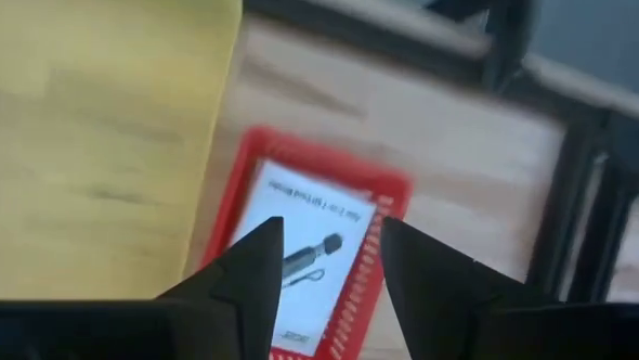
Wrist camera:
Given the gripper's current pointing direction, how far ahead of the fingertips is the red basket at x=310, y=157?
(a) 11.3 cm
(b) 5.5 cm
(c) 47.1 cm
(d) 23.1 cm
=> a
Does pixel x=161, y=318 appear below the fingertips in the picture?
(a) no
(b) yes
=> b
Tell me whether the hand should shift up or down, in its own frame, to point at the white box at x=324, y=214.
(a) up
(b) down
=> b
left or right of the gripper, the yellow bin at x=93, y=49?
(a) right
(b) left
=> b
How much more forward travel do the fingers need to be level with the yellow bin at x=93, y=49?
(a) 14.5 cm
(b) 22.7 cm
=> a
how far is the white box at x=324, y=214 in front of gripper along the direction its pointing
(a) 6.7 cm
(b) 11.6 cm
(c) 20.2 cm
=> b
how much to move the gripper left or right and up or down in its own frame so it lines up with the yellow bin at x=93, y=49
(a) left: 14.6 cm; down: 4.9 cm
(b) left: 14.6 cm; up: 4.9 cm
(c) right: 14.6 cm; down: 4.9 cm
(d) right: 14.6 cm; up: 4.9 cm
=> b
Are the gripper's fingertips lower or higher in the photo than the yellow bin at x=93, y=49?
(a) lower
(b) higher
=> a
